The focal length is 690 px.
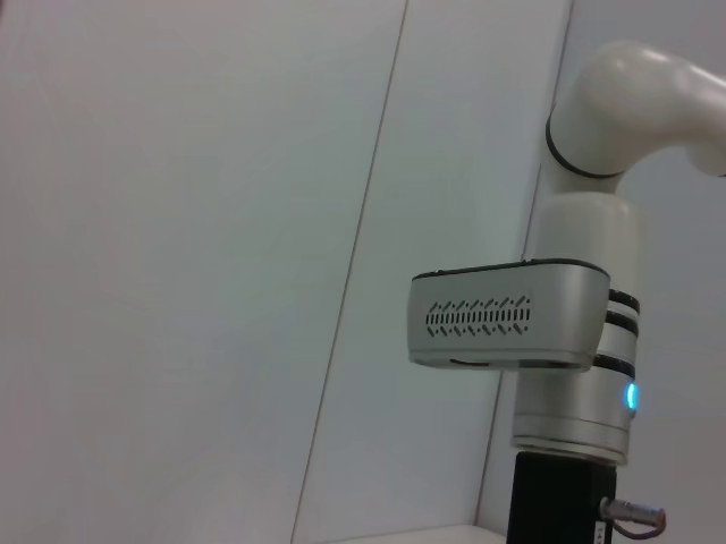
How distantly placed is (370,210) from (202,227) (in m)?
0.221

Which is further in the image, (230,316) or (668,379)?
(668,379)

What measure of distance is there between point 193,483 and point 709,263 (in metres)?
0.671

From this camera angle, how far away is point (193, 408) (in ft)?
1.917

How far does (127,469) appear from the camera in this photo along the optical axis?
54.2 cm

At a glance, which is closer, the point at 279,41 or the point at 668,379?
the point at 279,41

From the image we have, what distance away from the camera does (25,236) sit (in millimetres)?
465

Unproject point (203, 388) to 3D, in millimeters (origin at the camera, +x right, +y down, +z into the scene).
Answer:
(-129, 96, 591)

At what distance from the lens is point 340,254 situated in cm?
71.0

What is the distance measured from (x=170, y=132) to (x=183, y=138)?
1.2 centimetres

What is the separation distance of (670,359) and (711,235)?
0.165 m

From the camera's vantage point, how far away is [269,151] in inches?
24.51

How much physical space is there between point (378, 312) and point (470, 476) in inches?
13.12

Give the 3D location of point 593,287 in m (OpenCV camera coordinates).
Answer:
(0.121, 0.006, 0.353)

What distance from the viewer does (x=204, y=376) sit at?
0.591m

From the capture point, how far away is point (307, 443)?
69.9 centimetres

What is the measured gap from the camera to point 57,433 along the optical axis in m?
0.495

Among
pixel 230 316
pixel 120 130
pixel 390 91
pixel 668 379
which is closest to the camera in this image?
pixel 120 130

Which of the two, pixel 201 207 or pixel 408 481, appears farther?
pixel 408 481

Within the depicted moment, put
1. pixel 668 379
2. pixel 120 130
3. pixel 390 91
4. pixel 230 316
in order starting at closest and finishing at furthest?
pixel 120 130, pixel 230 316, pixel 390 91, pixel 668 379

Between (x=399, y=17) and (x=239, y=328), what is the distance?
14.97 inches

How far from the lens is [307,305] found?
0.680m

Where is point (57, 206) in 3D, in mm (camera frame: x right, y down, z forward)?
(-205, -47, 480)
